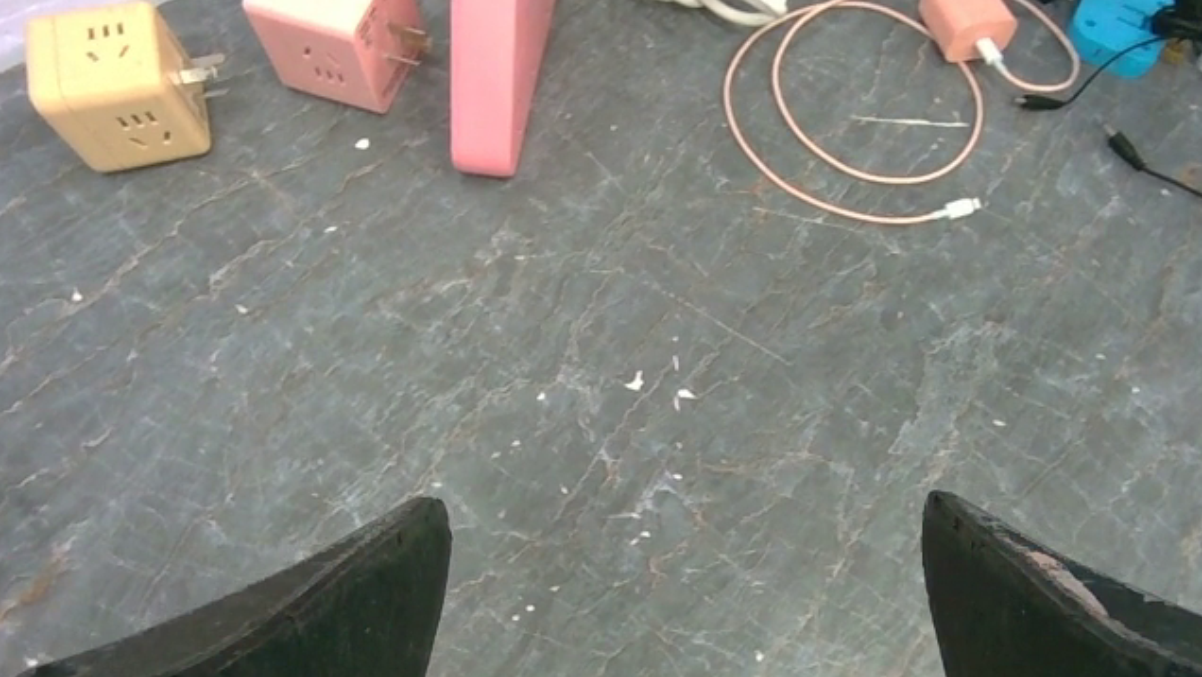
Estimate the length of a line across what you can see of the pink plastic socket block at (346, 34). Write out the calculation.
Real span ~ 8.3 cm
Endpoints: (256, 34), (422, 34)
Span in the image = 422 - 256 = 166 px
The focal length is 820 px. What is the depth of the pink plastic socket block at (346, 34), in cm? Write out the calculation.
Depth = focal length * real span / span in the image = 820 * 8.3 / 166 = 41.0 cm
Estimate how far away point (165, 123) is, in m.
0.40
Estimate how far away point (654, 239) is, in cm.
43.4
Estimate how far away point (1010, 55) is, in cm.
50.1
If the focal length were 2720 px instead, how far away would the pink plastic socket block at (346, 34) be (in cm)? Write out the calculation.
Depth = focal length * real span / span in the image = 2720 * 8.3 / 166 = 136.0 cm
